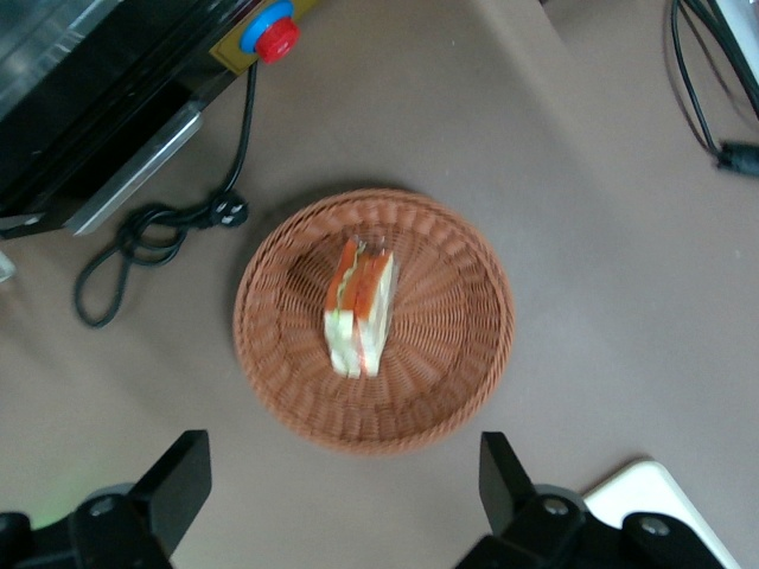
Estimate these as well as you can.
remaining end effector advance to the sandwich	9 inches.
remaining end effector advance to the basket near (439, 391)	14 inches.
the basket L/R of the gripper	Right.
